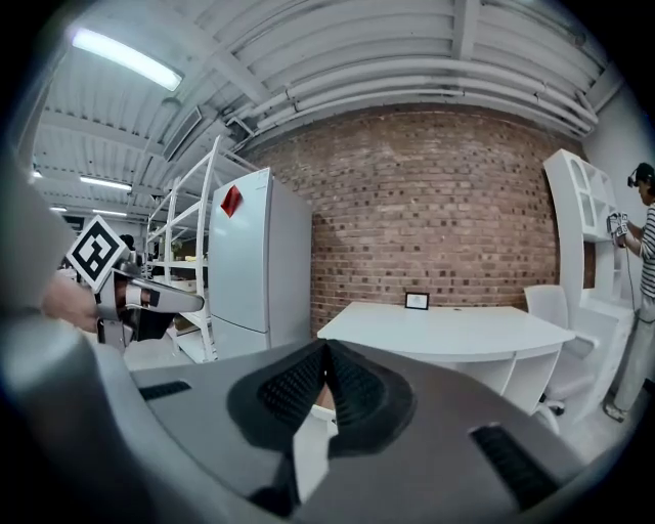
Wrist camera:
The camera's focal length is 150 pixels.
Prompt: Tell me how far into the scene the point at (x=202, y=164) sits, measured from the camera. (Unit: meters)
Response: around 0.927 m

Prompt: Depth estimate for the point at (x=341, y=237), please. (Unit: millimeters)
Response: around 1197 mm

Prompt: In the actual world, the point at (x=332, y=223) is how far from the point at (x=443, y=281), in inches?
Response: around 37.2 in

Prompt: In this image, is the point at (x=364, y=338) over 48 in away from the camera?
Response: no

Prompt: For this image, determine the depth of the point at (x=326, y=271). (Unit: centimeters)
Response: around 123.8 cm

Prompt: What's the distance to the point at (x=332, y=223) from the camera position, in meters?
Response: around 1.224 m

